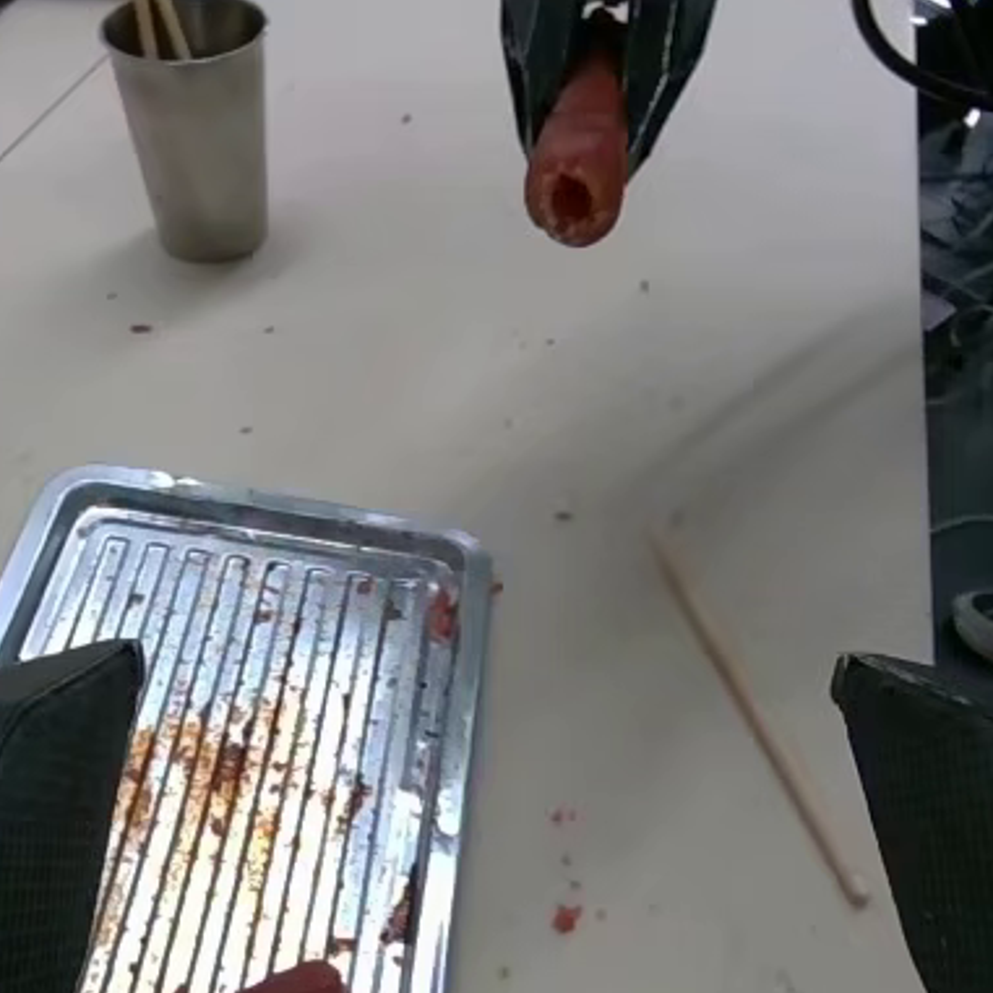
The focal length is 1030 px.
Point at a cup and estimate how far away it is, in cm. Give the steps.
Location: (191, 123)
Opposite edges: (128, 126), (263, 123)
Size in pixels = √((263 − 128)² + (126 − 123)²) = 135 px
Physical size ≈ 5.0 cm
Distance from the camera = focal length × physical size ÷ size in pixels = 1030 × 5.0 ÷ 135 = 38.1 cm
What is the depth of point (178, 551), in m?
0.319
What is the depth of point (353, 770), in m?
0.276
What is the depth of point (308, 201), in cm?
44.6
